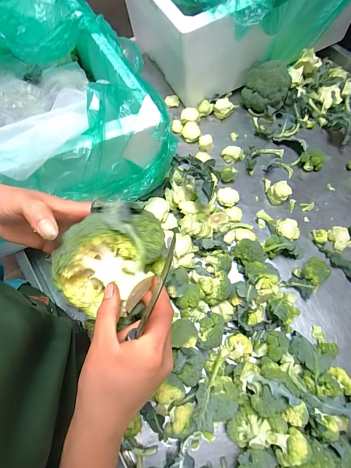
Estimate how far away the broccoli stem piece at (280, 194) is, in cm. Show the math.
Opposite edges: (269, 201), (290, 187)
Actual size ≈ 6.2 cm
Apparent size = √((290 - 269)² + (201 - 187)²) = 25 px
Focal length ≈ 280 px
Depth = focal length × actual size / apparent size = 280 × 6.2 / 25 = 69.4 cm
